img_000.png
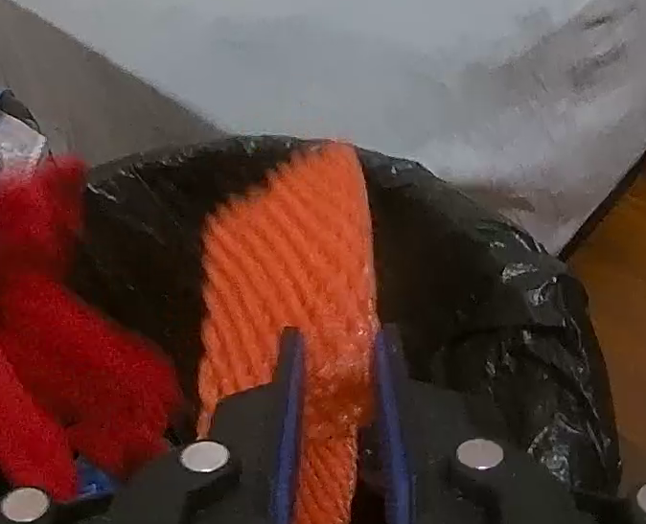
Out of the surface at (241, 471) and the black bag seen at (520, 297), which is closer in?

The surface at (241, 471)

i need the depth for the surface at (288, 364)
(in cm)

10.9 cm

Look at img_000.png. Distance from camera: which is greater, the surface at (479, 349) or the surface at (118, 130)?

The surface at (118, 130)

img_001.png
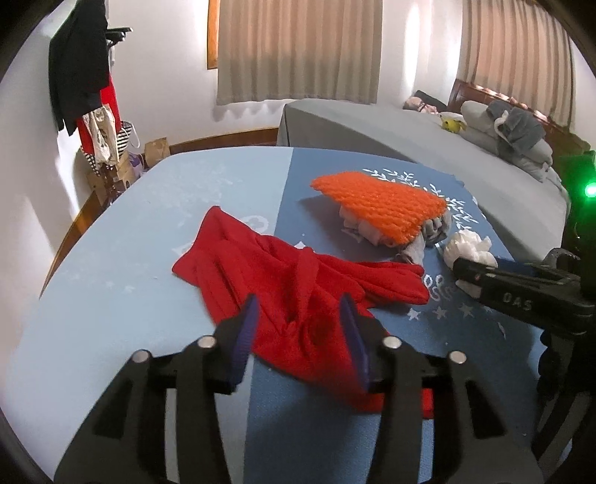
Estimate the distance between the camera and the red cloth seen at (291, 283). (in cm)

15.0 cm

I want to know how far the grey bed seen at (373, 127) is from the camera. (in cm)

86.0 cm

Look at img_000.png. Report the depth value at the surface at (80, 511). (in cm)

7.4 cm

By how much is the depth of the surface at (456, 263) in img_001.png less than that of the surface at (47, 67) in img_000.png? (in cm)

84.3 cm

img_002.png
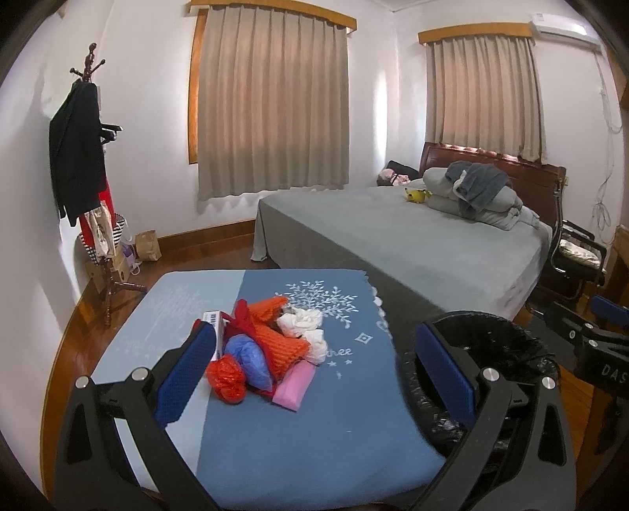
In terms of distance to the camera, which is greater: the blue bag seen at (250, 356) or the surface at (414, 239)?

The surface at (414, 239)

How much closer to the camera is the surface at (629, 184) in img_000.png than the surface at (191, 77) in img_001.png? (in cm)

38.9 cm

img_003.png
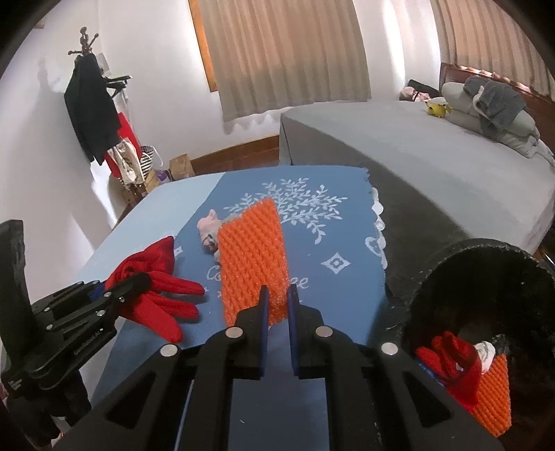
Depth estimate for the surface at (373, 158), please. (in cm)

61.3 cm

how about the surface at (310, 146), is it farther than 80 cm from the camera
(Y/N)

Y

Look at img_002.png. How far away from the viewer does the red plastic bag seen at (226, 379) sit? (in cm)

28.3 cm

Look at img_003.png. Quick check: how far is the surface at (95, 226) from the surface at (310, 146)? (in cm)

152.8 cm

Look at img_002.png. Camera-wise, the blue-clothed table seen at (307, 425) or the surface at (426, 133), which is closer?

The blue-clothed table seen at (307, 425)

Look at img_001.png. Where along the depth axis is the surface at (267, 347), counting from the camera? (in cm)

12.6 cm

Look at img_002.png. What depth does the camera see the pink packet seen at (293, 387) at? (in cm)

31.2 cm

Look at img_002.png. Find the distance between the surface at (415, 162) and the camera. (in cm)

287.6 cm

